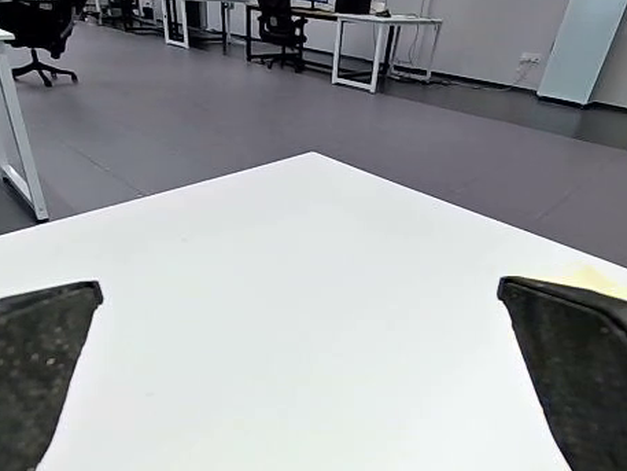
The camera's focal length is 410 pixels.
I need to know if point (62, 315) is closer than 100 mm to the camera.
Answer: Yes.
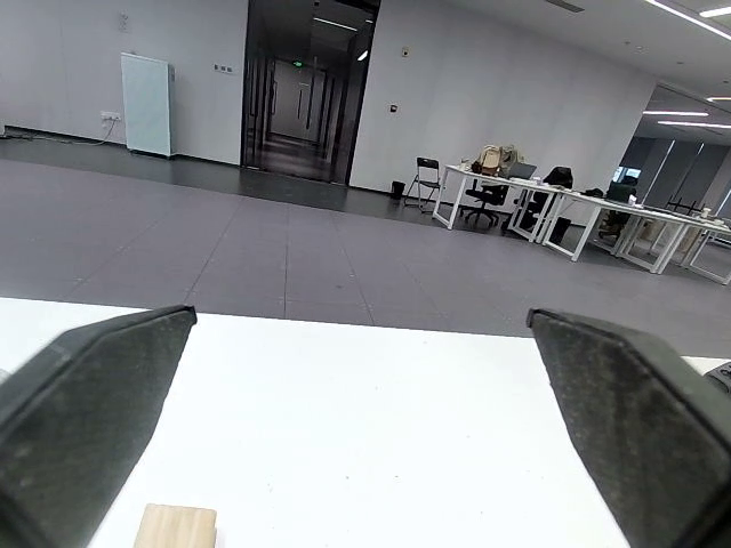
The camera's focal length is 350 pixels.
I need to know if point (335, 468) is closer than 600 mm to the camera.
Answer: Yes.
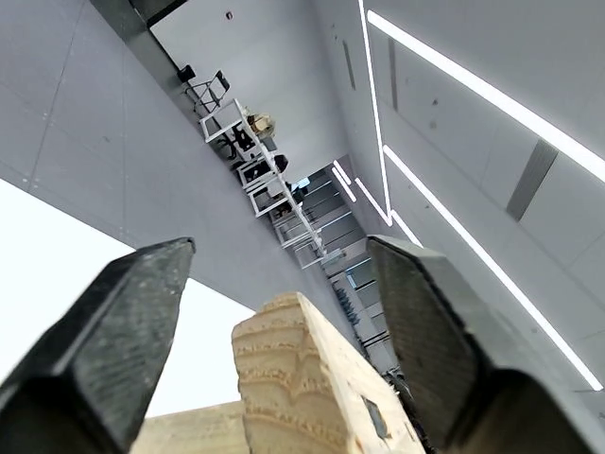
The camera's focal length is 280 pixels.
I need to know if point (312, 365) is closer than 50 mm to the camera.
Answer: No.
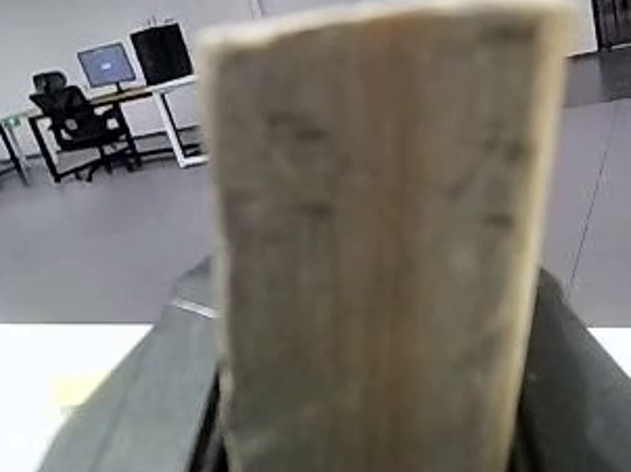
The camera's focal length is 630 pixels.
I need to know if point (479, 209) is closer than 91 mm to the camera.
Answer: Yes.
